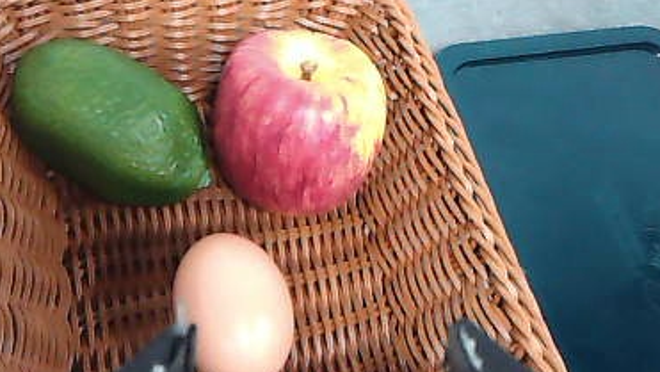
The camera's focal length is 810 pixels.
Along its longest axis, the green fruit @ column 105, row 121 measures 8 cm.
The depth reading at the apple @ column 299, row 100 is 30 cm.
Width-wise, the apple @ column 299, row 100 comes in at 7 cm.
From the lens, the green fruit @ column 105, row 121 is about 30 cm away.
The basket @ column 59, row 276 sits 31 cm from the camera.
